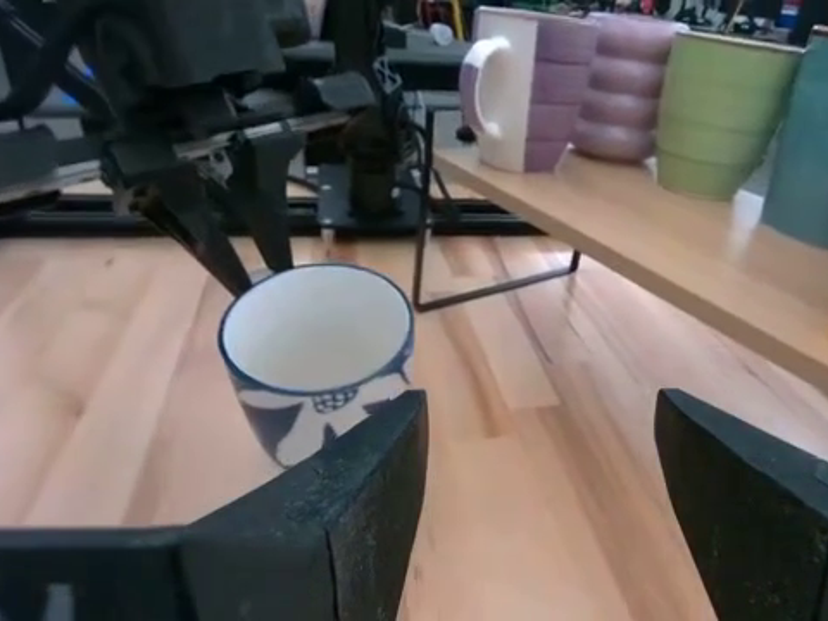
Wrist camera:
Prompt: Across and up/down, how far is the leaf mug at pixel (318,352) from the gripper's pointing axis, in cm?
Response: 10.2 cm left, then 6.3 cm down

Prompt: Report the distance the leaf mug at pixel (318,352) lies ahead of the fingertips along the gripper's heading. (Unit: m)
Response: 0.163 m

